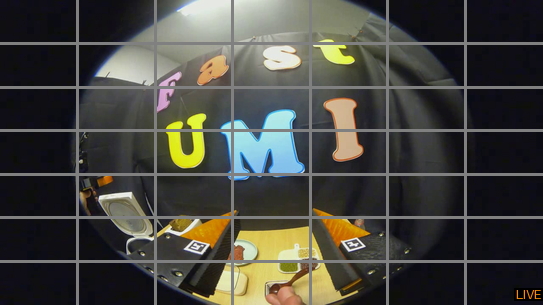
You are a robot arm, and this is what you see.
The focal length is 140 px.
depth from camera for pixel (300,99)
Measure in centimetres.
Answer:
Maybe 51.7 cm.
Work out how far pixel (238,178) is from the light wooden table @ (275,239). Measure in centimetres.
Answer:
Looks like 36.4 cm.
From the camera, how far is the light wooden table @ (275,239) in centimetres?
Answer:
Close to 51.4 cm.
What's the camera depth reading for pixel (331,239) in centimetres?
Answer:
Roughly 7.4 cm.
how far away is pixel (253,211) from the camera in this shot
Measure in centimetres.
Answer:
58.3 cm from the camera.
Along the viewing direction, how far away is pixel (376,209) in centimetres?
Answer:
I'd say 48.9 cm.
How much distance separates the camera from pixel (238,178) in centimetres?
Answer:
Close to 57.4 cm.
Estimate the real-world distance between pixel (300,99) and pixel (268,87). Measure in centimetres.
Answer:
I'd say 15.4 cm.
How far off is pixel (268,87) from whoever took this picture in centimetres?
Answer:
Approximately 53.7 cm.
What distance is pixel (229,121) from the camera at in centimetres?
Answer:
I'd estimate 56.9 cm.
